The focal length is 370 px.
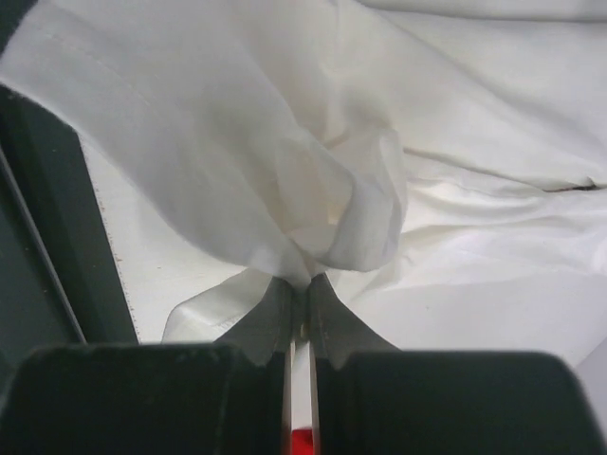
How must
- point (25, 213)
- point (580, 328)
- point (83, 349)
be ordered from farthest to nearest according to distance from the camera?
point (580, 328) > point (25, 213) > point (83, 349)

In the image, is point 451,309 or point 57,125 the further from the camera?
point 451,309

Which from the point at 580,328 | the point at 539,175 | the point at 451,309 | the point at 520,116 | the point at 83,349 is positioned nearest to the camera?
the point at 83,349

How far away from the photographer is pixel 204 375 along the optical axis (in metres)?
0.032

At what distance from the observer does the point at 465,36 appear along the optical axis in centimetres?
19.3

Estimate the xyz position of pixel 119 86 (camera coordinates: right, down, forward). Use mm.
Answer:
(-77, -61, 152)

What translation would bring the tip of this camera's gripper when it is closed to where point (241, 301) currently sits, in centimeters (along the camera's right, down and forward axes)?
(-2.6, 1.3, 1.3)

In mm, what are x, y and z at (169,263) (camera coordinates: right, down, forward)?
(-83, 19, 227)

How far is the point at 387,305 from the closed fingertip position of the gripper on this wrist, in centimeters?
20.7

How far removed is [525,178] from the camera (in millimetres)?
280

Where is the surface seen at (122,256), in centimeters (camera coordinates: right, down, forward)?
(-10.6, 1.4, 21.4)

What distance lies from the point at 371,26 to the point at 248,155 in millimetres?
85

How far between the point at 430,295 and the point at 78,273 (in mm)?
287

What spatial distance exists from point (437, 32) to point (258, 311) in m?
0.172

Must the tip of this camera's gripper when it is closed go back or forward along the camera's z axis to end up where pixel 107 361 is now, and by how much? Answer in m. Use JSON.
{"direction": "back", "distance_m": 0.116}

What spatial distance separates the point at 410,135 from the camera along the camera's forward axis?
0.222m

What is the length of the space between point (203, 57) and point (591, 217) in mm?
346

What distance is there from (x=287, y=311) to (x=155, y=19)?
12.8 centimetres

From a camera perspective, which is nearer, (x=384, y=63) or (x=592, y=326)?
(x=384, y=63)

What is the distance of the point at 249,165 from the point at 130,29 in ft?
0.247

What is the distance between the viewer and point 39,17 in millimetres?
137

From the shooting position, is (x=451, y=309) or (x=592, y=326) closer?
(x=451, y=309)

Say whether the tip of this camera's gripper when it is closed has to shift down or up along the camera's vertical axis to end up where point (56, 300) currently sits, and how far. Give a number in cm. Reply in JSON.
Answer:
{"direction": "down", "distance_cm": 2.3}

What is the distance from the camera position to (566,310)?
0.490 metres

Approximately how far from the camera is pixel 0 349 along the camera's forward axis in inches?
8.79

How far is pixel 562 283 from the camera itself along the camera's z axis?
0.432 meters

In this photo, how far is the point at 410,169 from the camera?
234mm
